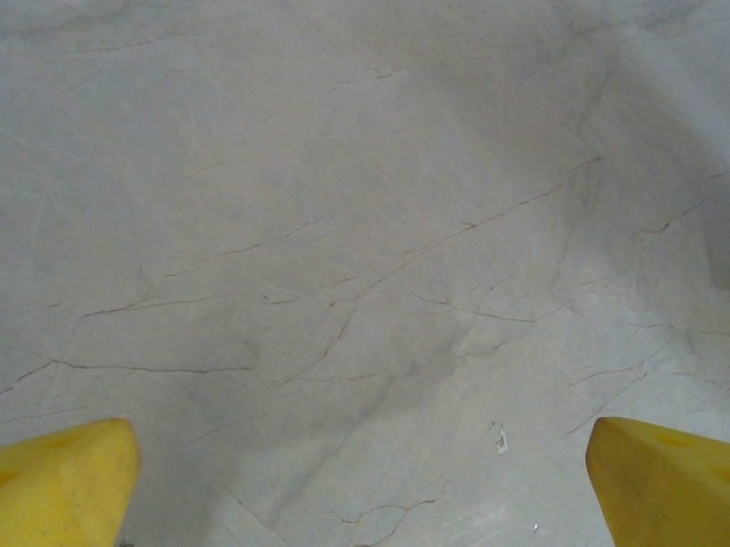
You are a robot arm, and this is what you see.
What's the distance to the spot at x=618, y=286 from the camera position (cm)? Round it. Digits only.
22

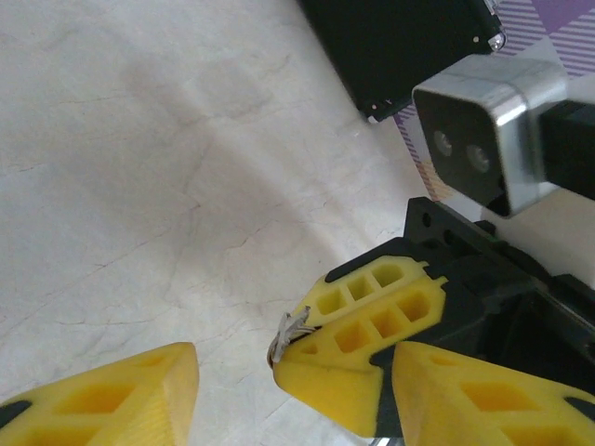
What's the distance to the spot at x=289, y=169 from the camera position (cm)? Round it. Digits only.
42

